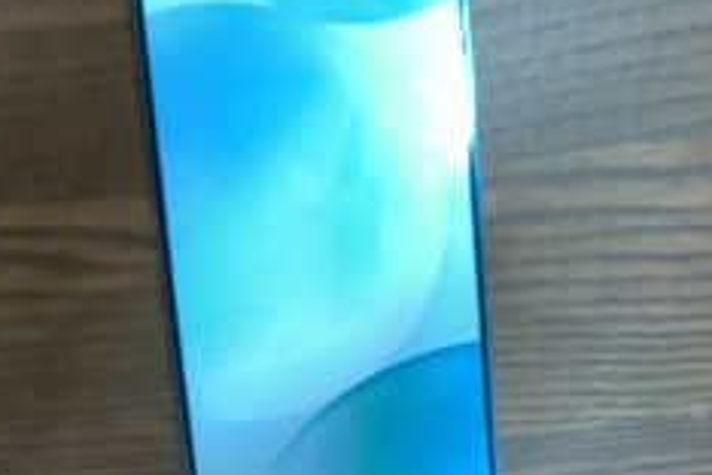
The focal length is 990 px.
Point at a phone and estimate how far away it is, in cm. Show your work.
Location: (302, 22)
Opposite edges: (170, 264), (479, 242)
Size in the image = sqrt((479 - 170)**2 + (264 - 242)**2) = 310 px
Physical size ~ 7.3 cm
Depth = focal length * physical size / size in the image = 990 * 7.3 / 310 = 23.3 cm
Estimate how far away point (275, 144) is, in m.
0.228
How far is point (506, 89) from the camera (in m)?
0.244
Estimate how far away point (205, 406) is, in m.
0.236
